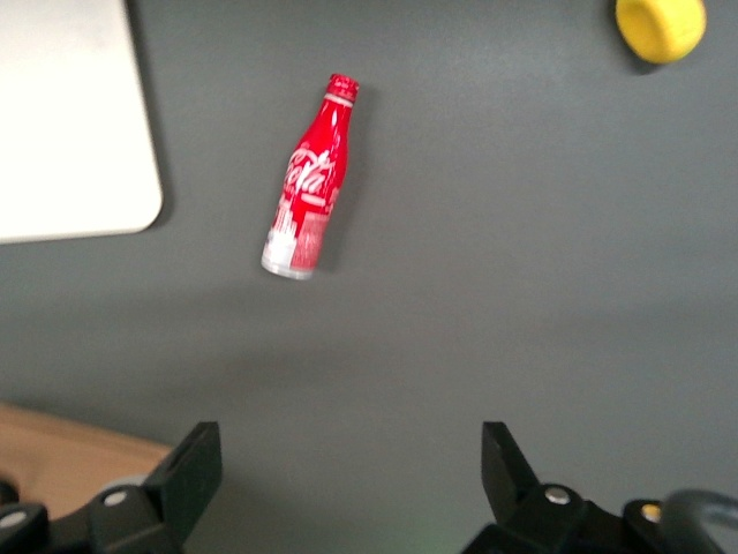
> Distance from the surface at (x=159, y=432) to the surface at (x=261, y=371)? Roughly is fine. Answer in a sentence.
Measured point to point, the surface at (x=261, y=371) and the surface at (x=159, y=432) are 15 cm apart.
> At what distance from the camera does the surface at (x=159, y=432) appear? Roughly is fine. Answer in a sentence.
The surface at (x=159, y=432) appears at a camera distance of 51 cm.
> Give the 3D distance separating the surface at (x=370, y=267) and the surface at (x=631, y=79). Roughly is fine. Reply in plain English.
Straight-line distance, the surface at (x=370, y=267) to the surface at (x=631, y=79): 31 cm.
